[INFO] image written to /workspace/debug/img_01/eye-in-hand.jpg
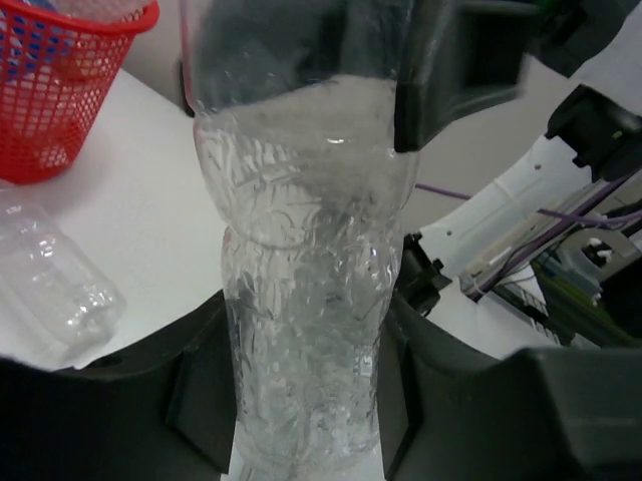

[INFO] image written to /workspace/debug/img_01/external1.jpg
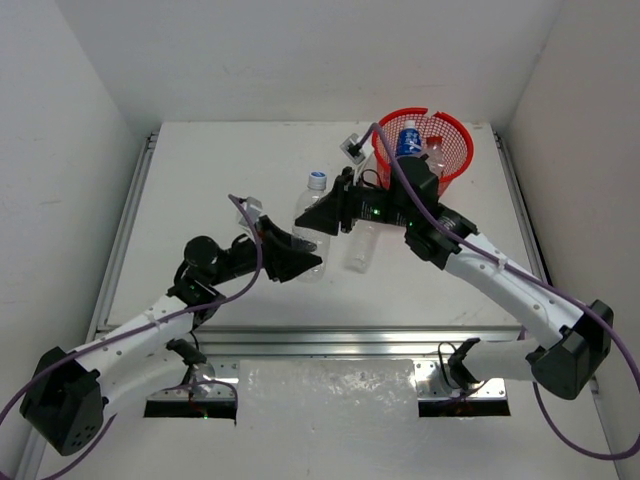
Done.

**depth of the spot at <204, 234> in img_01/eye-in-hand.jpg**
53.7 cm.

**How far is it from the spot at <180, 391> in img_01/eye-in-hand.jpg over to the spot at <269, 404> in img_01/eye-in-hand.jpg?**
5.2 cm.

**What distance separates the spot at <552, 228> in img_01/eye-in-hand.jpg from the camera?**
70.8 cm.

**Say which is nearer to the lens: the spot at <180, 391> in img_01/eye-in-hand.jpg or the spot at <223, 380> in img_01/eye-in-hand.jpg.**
The spot at <180, 391> in img_01/eye-in-hand.jpg.

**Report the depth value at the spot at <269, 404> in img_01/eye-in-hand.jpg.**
11.8 cm.

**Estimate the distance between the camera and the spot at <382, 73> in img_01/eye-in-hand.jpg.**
8.4 cm.

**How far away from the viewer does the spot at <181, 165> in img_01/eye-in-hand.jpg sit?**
61.2 cm.

